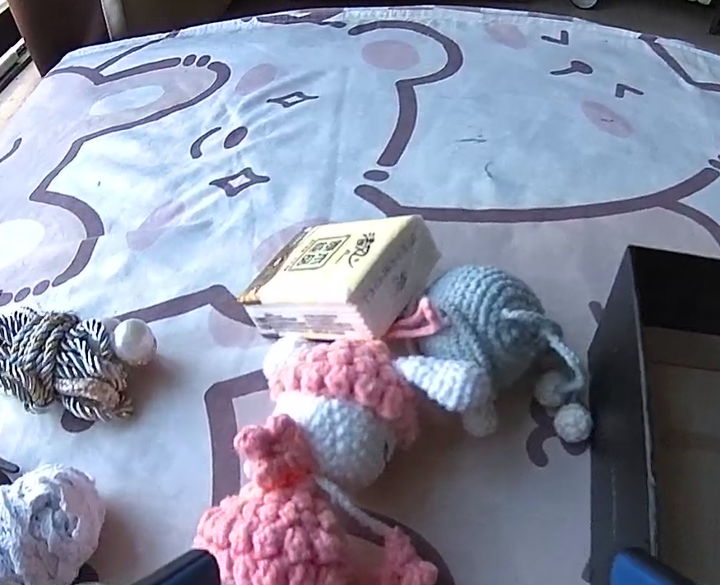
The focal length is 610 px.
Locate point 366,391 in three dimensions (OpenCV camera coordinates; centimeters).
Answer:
(0.2, 3.2, 19.9)

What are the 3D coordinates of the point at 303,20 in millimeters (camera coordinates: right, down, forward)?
(-54, -244, 508)

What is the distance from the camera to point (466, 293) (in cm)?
22.1

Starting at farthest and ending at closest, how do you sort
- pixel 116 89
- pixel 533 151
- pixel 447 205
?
pixel 116 89 → pixel 533 151 → pixel 447 205

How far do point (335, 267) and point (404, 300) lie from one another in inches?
1.18

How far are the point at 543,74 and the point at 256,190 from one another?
23.8 centimetres

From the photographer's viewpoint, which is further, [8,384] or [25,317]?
[25,317]

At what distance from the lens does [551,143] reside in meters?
0.37

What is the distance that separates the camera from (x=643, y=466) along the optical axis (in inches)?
6.10

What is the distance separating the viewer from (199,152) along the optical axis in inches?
15.39

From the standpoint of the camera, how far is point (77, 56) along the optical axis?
55.5 cm

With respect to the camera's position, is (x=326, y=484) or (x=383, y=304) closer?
(x=326, y=484)

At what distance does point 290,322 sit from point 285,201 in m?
0.11

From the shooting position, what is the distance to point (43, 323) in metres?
0.26

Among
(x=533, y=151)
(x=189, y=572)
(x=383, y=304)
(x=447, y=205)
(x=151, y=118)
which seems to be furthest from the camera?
(x=151, y=118)

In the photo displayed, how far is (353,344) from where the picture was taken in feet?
0.72

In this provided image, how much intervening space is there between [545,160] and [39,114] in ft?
1.40

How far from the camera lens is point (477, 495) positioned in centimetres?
21.9

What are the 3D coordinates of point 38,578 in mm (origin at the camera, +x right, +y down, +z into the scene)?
(-121, 97, 184)

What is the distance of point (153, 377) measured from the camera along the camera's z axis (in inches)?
10.59

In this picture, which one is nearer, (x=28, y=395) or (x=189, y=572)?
(x=189, y=572)

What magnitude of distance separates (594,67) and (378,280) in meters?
0.33

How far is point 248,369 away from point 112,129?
0.891 ft
